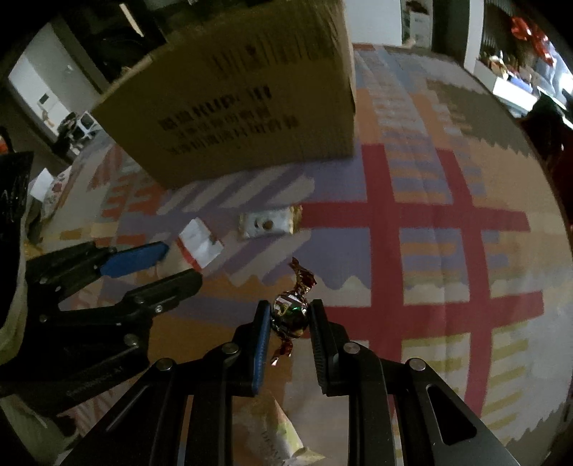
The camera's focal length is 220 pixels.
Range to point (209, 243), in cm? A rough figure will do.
14 cm.
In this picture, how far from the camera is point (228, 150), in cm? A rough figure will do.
19 cm, roughly.
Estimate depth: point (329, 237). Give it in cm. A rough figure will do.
That's 18 cm.
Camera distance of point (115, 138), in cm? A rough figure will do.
Close to 15 cm.
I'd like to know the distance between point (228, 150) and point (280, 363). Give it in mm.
They're about 191 mm apart.
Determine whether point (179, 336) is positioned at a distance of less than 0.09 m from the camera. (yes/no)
No.
